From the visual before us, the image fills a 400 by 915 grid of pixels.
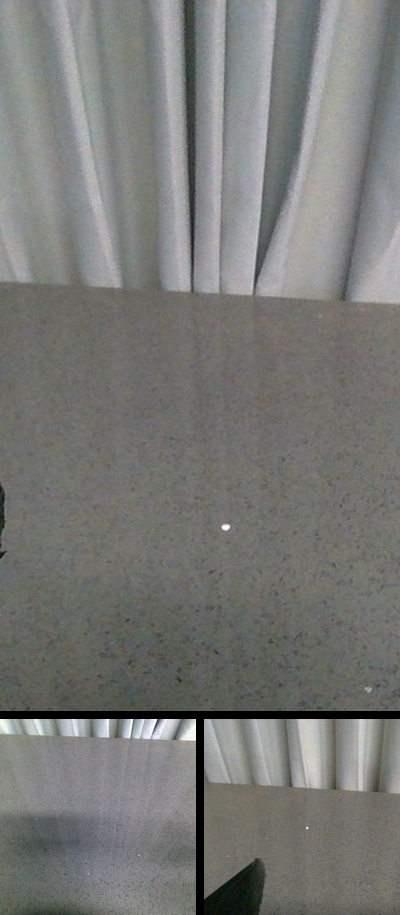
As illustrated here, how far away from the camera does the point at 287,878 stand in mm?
432

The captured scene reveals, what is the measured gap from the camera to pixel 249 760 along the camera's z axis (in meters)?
0.731

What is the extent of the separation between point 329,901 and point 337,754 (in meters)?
0.409

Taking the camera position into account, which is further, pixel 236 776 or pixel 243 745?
pixel 236 776

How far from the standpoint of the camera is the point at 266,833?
0.556 metres

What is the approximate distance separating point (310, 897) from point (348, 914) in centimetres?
6.9

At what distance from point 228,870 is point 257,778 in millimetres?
360

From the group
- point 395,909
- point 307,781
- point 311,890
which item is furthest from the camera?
point 307,781

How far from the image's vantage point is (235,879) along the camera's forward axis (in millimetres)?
88

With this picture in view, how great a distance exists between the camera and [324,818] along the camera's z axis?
0.591m

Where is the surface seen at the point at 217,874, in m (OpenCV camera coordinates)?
(-0.153, 0.105, 0.460)

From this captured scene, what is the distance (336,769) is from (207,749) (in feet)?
1.227

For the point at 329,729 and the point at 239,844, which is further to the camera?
the point at 329,729

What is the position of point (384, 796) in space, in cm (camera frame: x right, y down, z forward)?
(24.1, -6.1, 67.7)

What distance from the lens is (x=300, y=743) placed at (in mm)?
628

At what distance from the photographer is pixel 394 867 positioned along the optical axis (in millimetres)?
428

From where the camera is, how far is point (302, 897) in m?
0.392

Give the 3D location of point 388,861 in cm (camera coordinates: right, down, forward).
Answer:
(16.6, 8.6, 44.2)

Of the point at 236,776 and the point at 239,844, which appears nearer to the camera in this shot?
the point at 239,844

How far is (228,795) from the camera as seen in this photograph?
2.453ft

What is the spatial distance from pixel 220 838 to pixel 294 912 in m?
0.269

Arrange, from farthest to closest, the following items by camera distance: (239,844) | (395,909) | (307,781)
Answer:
1. (307,781)
2. (239,844)
3. (395,909)

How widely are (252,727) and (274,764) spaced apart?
4.70 inches
